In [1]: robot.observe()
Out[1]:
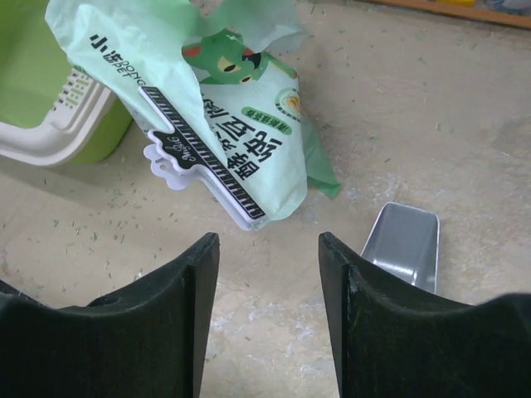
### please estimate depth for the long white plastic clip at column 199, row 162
~9.3 inches

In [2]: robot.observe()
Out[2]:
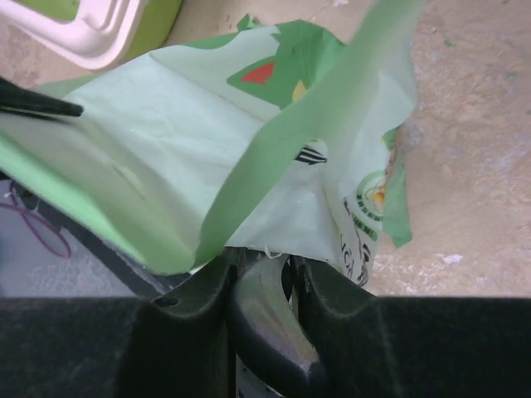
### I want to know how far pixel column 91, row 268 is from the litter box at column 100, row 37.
~15.8 inches

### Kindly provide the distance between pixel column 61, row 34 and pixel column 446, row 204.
~16.1 inches

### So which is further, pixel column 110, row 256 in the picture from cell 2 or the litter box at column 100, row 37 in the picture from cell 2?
pixel column 110, row 256 in the picture from cell 2

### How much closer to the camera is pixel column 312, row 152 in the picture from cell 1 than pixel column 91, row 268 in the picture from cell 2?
7.5 inches

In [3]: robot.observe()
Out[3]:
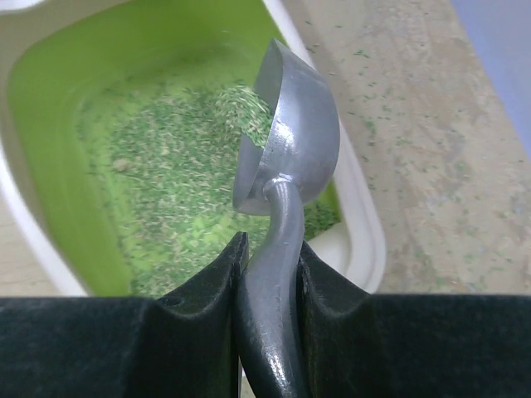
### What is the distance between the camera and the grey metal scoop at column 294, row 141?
~5.4 inches

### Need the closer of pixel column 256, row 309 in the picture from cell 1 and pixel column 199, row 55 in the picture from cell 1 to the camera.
pixel column 199, row 55 in the picture from cell 1

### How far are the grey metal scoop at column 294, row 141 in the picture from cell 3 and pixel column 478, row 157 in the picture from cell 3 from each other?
~14.2 inches

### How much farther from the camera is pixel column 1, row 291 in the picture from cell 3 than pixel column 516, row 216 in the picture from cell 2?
3.1 inches

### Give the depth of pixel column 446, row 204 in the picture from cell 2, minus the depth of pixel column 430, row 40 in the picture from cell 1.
-3.6 inches

